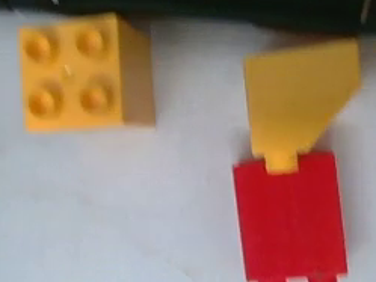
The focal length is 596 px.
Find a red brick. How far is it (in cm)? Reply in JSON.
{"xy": [290, 219], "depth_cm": 18.5}
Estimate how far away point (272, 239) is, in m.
0.187
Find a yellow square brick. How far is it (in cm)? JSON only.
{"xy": [83, 73], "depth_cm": 17.3}
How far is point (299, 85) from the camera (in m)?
0.166
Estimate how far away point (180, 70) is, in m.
0.205
